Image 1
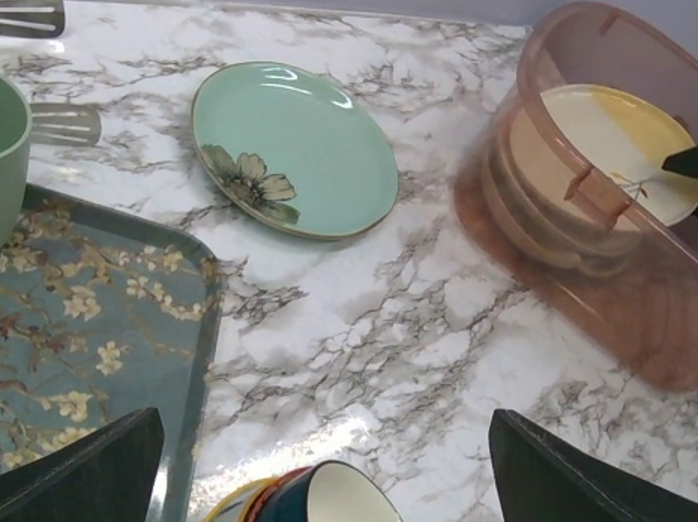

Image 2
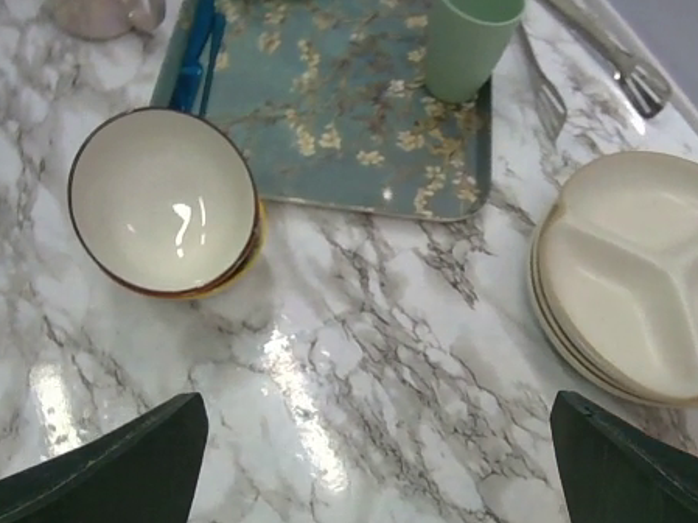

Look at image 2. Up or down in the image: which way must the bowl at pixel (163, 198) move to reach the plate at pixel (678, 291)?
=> down
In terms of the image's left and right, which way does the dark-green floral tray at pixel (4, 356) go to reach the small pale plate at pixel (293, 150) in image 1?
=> right
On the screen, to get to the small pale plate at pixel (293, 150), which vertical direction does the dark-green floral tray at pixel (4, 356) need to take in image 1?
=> up
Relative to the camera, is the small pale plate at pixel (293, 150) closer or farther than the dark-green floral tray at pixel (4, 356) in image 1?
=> farther
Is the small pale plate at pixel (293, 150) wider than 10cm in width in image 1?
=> yes
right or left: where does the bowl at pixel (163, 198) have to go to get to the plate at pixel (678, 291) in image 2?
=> right
